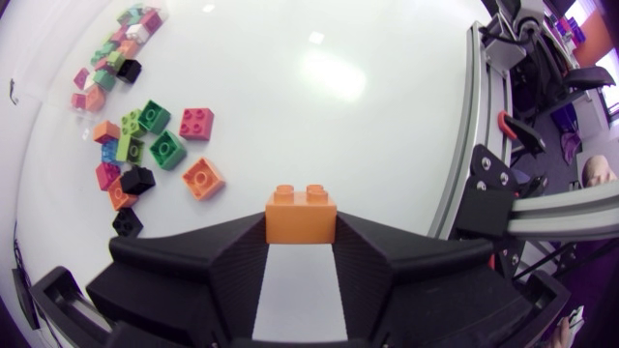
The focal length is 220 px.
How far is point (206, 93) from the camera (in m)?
0.240
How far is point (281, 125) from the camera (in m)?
0.231
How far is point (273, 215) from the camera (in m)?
0.095
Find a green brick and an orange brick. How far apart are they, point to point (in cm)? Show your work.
Green brick: pixel (168, 151), depth ≈ 20.4 cm
Orange brick: pixel (302, 212), depth ≈ 9.3 cm
Difference in the image plane ≈ 14.4 cm
Depth difference = 20.4 − 9.3 = 11.1 cm
Straight-line distance = √(difference in the image plane² + depth difference²) = √(14.4² + 11.1²) = 18.2 cm
